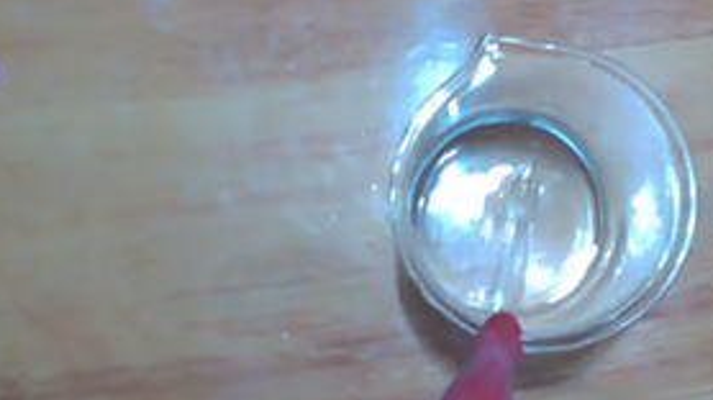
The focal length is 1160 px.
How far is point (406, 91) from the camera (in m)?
0.36
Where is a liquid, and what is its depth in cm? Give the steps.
Position in the image: (506, 196)
Endpoints: (414, 215), (601, 215)
Size in the image = 601 - 414 = 187 px
Physical size: about 5.7 cm
Distance = focal length * physical size / size in the image = 1160 * 5.7 / 187 = 35.4 cm
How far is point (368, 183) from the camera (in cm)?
35.8
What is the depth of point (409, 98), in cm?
35.9
